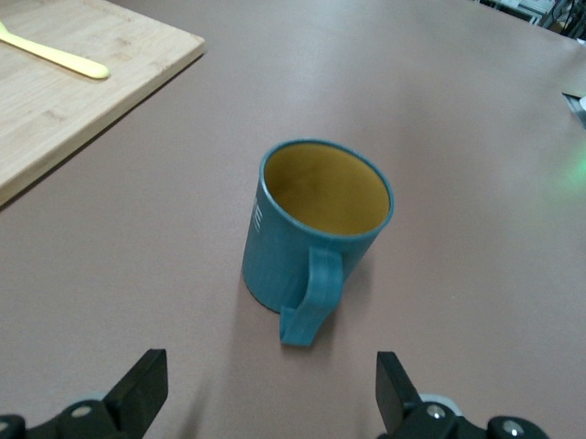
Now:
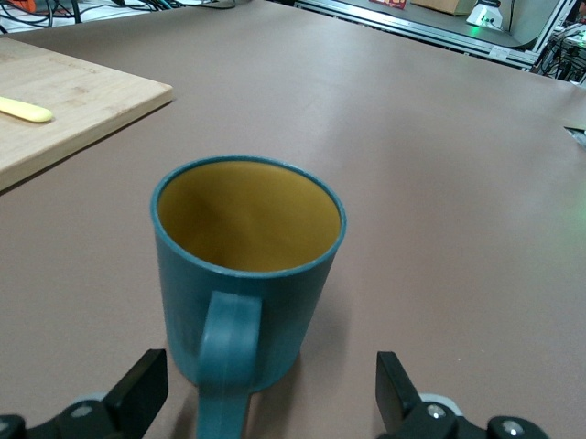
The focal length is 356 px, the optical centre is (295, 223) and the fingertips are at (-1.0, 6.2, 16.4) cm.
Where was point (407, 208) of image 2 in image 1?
[417, 169]
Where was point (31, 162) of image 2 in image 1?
[102, 119]
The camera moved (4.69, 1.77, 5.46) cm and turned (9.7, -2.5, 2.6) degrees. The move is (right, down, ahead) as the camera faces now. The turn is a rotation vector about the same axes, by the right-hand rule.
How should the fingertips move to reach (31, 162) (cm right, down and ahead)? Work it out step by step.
Match in image 1: (102, 119)
Lens distortion: small
Corrected for the turn = (102, 119) rotated by (-9.7, 2.5, -2.6) degrees = (124, 191)
Shift in x = 124 - 31 = 93 px
Pixels from centre = 124 - 295 = -171 px
Depth = (focal length * move right - pixels from centre * move ahead) / shift = (356 * 4.69 - (-171) * 5.46) / 93 = (1669.64 - (-933.66)) / 93 = 2603.3 / 93 = 28.0 cm
Right of the camera: about -21.0 cm
Down from the camera: about -4.9 cm
From the fingertips = (right, down, depth) - fingertips = (-21.0, -4.9, 28.0) - (-1.0, 6.2, 16.4) = (-20.0, -11.1, 11.6) cm
Between the fingers? no
